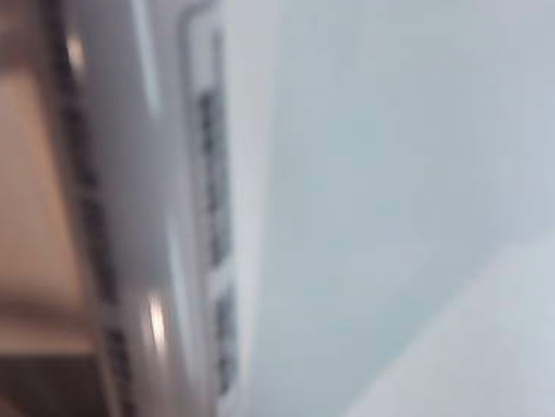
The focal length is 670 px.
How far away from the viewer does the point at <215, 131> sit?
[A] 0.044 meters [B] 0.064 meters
B
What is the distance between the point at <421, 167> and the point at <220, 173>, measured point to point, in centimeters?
2.1 centimeters
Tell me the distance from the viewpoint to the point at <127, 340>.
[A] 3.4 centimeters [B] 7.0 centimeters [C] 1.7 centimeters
B
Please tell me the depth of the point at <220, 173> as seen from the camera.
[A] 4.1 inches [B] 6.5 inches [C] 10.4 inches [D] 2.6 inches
D
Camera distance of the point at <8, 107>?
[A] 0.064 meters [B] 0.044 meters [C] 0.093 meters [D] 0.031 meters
A
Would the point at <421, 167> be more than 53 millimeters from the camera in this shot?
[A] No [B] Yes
B
